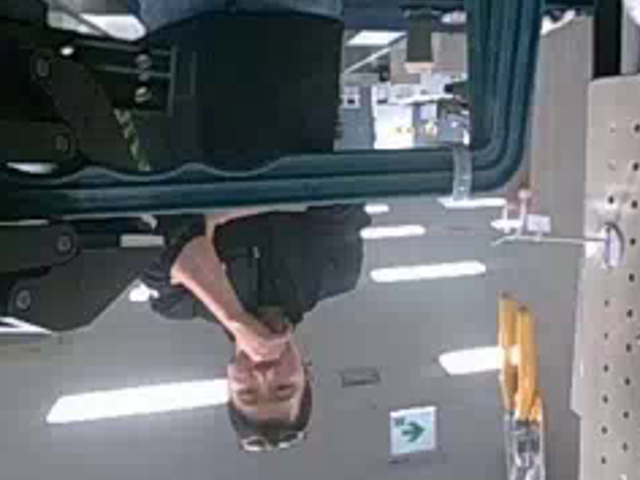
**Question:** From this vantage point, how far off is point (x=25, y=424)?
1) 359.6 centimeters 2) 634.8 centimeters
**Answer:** 1) 359.6 centimeters

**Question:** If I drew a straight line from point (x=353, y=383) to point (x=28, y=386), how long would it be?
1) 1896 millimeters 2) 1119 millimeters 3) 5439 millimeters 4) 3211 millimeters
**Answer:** 1) 1896 millimeters

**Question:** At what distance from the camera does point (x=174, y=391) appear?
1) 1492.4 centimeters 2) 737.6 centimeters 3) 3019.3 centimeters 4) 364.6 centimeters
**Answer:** 4) 364.6 centimeters

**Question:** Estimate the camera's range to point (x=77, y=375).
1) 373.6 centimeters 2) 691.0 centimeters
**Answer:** 1) 373.6 centimeters

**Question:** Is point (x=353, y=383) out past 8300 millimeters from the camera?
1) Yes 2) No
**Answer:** 2) No

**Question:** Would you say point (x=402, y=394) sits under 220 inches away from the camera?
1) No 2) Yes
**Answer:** 2) Yes

